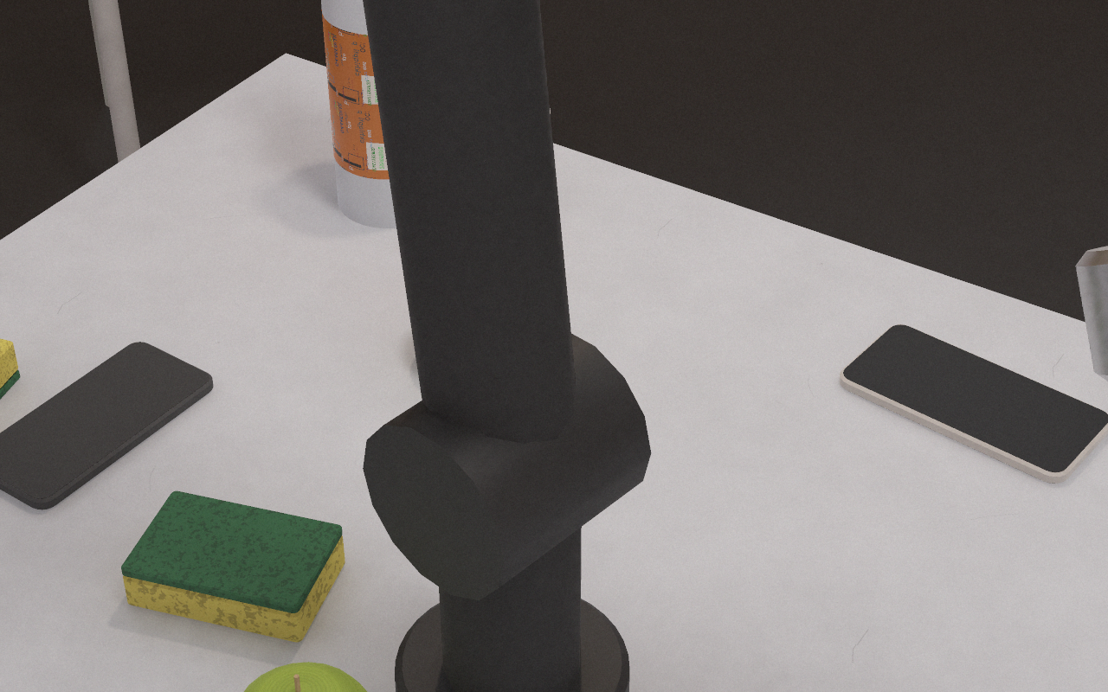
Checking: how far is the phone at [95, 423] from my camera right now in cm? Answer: Somewhere near 116.6 centimetres.
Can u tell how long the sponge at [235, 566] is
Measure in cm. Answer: Maybe 10.7 centimetres.
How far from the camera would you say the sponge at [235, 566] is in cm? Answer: It's about 104.0 centimetres away.
